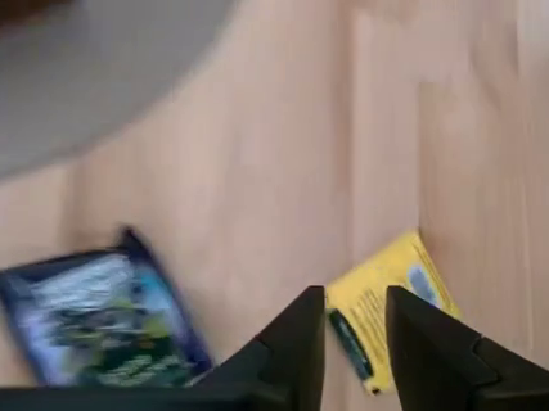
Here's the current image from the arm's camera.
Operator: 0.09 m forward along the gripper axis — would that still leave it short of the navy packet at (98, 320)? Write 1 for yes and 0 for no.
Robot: 0
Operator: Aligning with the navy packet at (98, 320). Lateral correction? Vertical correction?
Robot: Left 0.102 m, then down 0.036 m
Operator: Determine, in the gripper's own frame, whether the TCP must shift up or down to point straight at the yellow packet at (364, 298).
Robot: Down
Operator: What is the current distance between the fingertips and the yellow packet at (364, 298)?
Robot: 0.119 m
